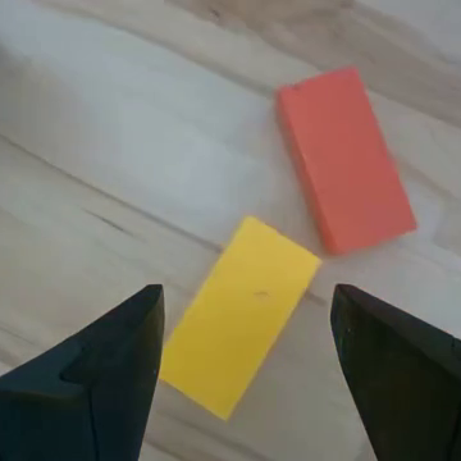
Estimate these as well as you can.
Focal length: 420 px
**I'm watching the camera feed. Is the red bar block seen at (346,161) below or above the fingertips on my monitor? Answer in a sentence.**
The red bar block seen at (346,161) appears above the fingertips in the photo.

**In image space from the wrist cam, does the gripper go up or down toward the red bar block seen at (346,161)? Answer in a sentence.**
From the wrist cam's viewpoint, getting the tool on the red bar block seen at (346,161) means going up.

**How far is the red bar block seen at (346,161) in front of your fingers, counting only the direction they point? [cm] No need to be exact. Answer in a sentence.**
Projected onto the approach axis, the distance from the fingertips to the red bar block seen at (346,161) comes to 4 cm.

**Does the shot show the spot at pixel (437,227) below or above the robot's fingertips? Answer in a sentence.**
The spot at pixel (437,227) appears above the robot's fingertips in the shot.

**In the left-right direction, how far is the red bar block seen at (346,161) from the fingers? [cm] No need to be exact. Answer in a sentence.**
To line the gripper up with the red bar block seen at (346,161), it needs to move 4 cm to the right.

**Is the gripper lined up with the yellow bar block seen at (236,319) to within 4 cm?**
yep

